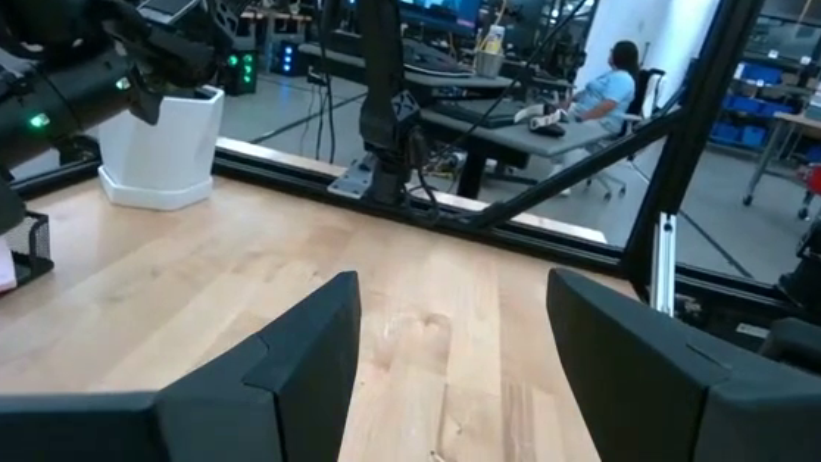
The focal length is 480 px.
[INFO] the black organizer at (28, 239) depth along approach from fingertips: 27 cm
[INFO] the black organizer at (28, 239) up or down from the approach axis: Down
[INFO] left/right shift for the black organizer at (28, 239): Left: 33 cm
